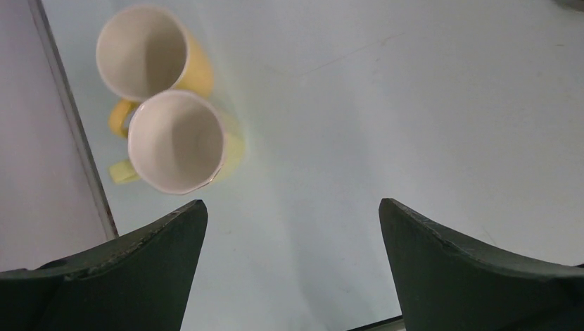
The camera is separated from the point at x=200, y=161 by 13.4 in.
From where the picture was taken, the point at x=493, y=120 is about 13.2 in away.
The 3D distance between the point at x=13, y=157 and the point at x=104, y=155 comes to 3.2 in.
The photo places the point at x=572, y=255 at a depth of 13.3 in.
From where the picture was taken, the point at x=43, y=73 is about 14.4 in away.
